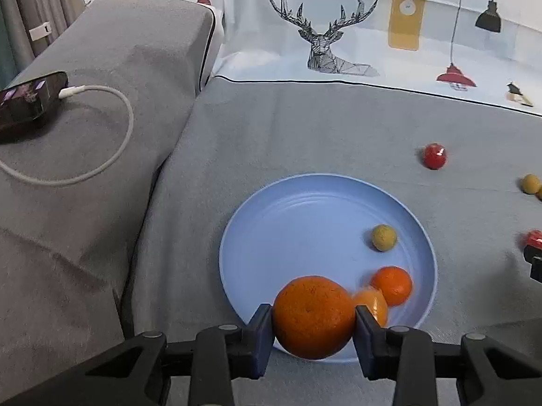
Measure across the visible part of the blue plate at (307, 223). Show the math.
Actual size: about 20.0 cm
Edges: (220, 246), (434, 251)
Size in pixels = sqrt((434 - 220)^2 + (251 - 246)^2) = 214 px
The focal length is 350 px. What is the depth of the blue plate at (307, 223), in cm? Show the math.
Distance from the camera = focal length * actual size / size in pixels = 350 * 20.0 / 214 = 32.7 cm
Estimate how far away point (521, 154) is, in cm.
46.8
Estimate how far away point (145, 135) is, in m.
0.292
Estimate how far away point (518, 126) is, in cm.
51.0
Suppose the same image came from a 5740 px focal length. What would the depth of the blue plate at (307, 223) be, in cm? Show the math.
Distance from the camera = focal length * actual size / size in pixels = 5740 * 20.0 / 214 = 536.4 cm
